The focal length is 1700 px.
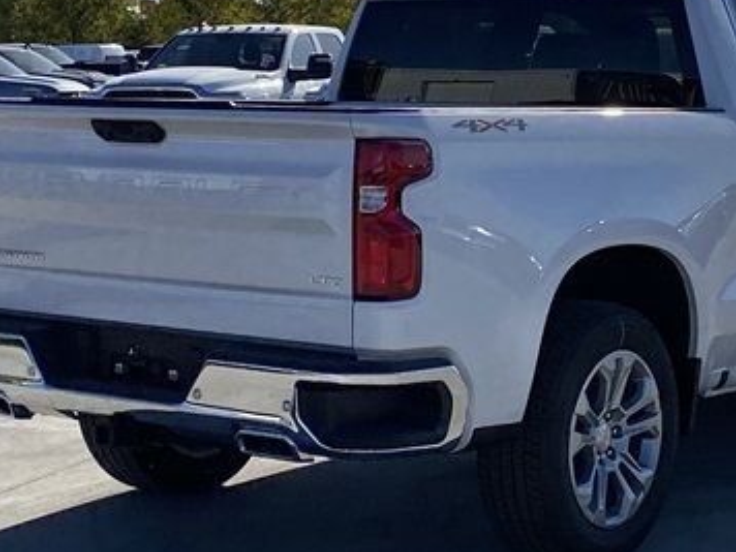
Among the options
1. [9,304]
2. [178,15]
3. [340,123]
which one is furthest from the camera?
[178,15]

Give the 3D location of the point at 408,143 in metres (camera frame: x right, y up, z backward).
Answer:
(0.11, 0.37, -4.77)

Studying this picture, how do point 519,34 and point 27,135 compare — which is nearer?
point 27,135

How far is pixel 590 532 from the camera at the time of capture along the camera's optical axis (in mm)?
5417

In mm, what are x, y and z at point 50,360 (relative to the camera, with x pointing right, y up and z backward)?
(-1001, -266, -5480)

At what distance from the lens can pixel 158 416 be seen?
5.20m

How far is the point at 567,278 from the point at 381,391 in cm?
92

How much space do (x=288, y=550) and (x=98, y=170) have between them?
1527 millimetres

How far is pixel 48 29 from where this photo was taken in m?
57.4

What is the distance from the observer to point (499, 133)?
501 cm

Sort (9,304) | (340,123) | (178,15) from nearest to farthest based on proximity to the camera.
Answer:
(340,123) → (9,304) → (178,15)

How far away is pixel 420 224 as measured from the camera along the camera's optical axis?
4.78 metres

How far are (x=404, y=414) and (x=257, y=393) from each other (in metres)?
0.42

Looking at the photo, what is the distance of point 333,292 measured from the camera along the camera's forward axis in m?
4.83

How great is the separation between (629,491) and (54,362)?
1905 mm

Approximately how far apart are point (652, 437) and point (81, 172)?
2.06 metres

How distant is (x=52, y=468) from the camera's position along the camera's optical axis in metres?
7.36

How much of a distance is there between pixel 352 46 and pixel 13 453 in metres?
2.35

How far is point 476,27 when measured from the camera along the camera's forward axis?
6.71 meters

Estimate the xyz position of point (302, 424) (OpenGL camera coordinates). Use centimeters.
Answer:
(-18, -42, -484)

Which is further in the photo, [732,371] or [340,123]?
[732,371]

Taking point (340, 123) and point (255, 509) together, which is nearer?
point (340, 123)

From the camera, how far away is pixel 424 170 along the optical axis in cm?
478
